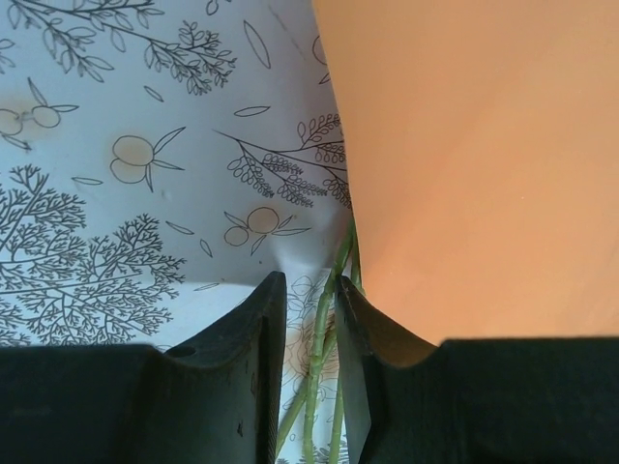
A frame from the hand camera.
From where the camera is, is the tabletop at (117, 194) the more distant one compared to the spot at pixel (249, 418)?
yes

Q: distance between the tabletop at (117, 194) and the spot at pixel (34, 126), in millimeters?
27

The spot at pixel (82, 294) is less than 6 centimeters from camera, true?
no

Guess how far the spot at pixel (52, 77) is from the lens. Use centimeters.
9.6

